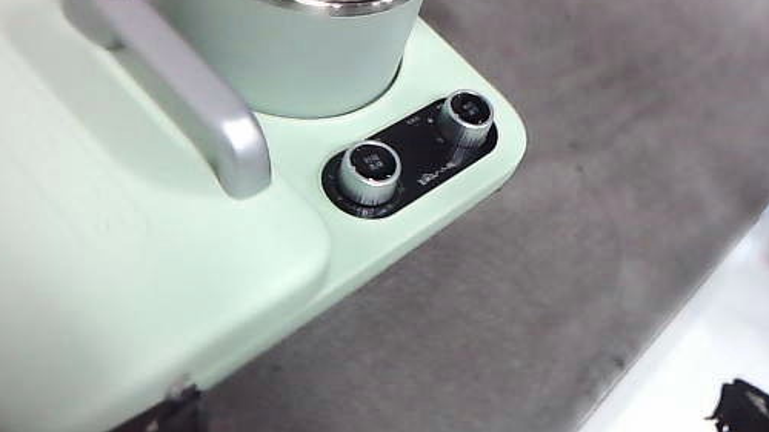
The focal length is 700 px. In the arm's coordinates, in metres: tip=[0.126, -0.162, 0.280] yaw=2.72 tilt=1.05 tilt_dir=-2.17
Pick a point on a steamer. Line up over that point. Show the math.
Steamer: pixel (292, 53)
Going straight down, the gripper lands: below the picture
Offset right in the picture ≈ -0.054 m
Offset up in the picture ≈ 0.251 m
Picture right, in the arm's axes = (cos(yaw), sin(yaw)) = (cos(2.72), sin(2.72)) = (-0.912, 0.409)
Picture up, in the arm's axes = (-sin(yaw), cos(yaw)) = (-0.409, -0.912)
Move = offset right × picture right + offset up × picture up = -0.054 × (-0.912, 0.409) + 0.251 × (-0.409, -0.912) = (-0.053, -0.251) m
Goal = tip + move = (0.126, -0.162) + (-0.053, -0.251) = (0.073, -0.413) m
Distance to move = √((-0.053)² + (-0.251)²) = 0.257 m
Lined up before the move (within 0.02 m)? 0.257 ≥ 0.02, so no
